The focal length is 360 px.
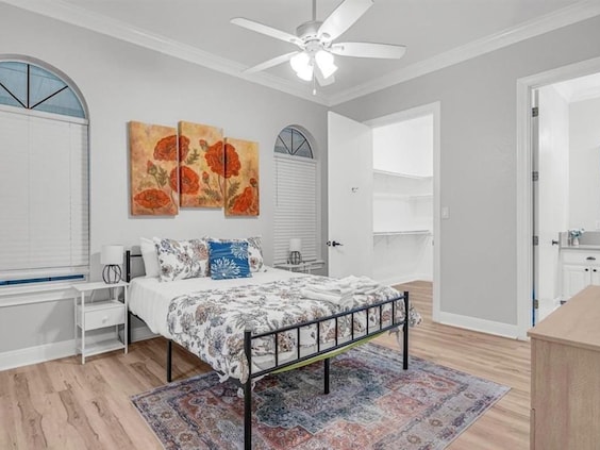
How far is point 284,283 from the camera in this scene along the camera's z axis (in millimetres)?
3091

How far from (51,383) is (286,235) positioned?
9.97 feet

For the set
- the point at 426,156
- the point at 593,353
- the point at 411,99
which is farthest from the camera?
the point at 426,156

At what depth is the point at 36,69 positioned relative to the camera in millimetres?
3030

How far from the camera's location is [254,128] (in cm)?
453

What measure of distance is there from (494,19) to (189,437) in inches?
162

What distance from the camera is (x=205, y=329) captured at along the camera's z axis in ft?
6.93

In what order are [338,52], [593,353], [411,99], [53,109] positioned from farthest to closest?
[411,99], [53,109], [338,52], [593,353]

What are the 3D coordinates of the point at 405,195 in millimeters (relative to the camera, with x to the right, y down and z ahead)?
(1999, -565, 6881)

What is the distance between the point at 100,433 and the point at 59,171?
2235 millimetres

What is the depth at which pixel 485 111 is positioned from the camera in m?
3.79

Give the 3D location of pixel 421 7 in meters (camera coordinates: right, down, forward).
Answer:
(1.05, -1.88, 3.15)

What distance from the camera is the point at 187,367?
9.51 feet

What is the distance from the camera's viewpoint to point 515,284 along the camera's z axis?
3.60 m

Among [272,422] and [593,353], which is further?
[272,422]

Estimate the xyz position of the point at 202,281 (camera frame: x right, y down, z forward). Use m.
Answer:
(-0.88, 0.51, 3.22)

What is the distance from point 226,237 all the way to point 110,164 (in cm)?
147

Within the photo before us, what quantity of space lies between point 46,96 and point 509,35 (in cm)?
434

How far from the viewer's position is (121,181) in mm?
3435

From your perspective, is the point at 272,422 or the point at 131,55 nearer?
the point at 272,422

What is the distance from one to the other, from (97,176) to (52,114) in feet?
2.04

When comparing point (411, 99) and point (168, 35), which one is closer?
point (168, 35)

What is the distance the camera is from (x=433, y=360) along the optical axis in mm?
3063
